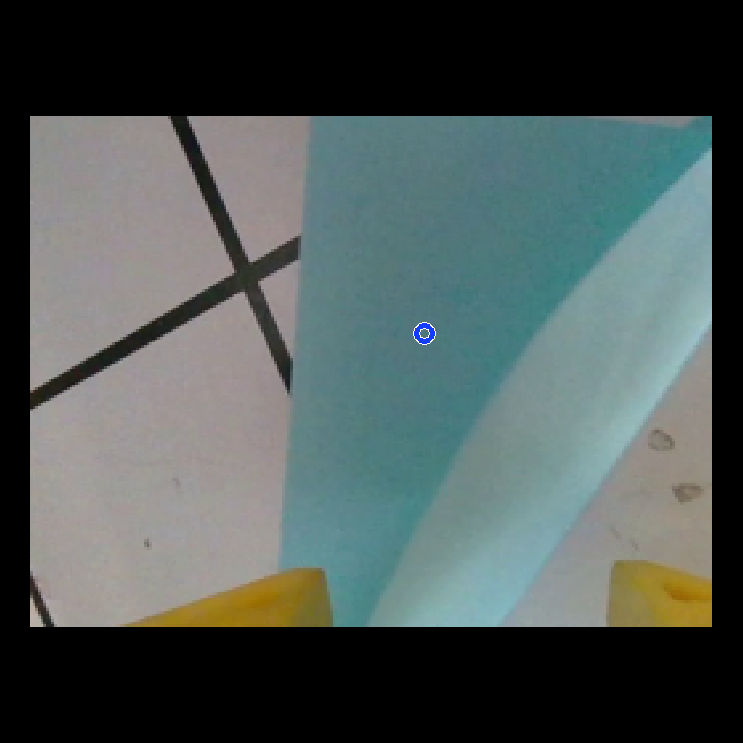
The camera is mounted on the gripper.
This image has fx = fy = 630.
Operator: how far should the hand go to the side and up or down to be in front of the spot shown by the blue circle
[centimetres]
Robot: 0.8 cm to the left and 2.7 cm up
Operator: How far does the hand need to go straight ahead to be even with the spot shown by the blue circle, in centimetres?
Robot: 3.8 cm
